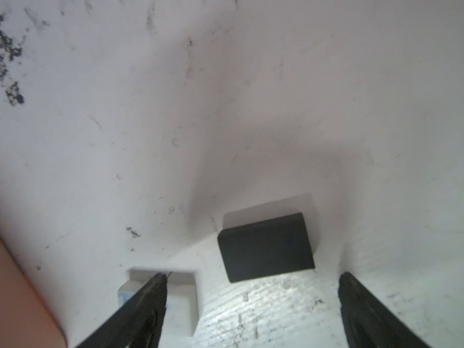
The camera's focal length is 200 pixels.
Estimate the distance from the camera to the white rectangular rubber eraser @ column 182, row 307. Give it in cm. approximately 11.6 cm
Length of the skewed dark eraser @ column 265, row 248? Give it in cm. approximately 4.4 cm
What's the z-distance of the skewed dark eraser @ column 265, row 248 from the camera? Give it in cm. approximately 9.6 cm
